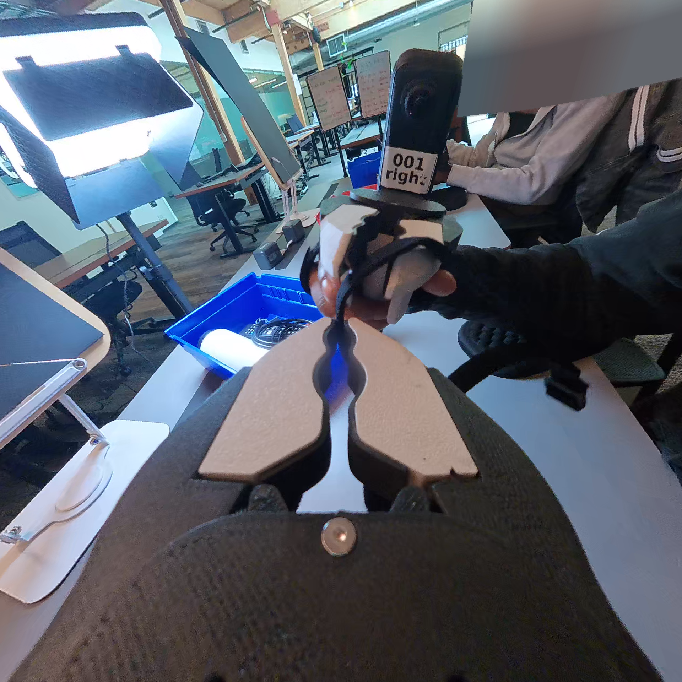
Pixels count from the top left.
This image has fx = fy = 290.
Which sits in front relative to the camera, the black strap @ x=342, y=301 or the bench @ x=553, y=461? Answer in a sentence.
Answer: For the black strap @ x=342, y=301 versus the bench @ x=553, y=461, closer to the camera is the black strap.
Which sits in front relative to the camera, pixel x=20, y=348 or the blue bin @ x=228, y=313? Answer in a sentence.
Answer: For pixel x=20, y=348 versus the blue bin @ x=228, y=313, closer to the camera is pixel x=20, y=348.
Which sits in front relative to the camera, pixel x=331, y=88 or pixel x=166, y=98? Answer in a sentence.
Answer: For pixel x=331, y=88 versus pixel x=166, y=98, closer to the camera is pixel x=166, y=98.
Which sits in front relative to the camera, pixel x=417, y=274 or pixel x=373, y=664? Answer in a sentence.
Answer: For pixel x=417, y=274 versus pixel x=373, y=664, closer to the camera is pixel x=373, y=664.
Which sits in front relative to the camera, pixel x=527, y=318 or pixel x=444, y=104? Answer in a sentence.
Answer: For pixel x=527, y=318 versus pixel x=444, y=104, closer to the camera is pixel x=444, y=104.
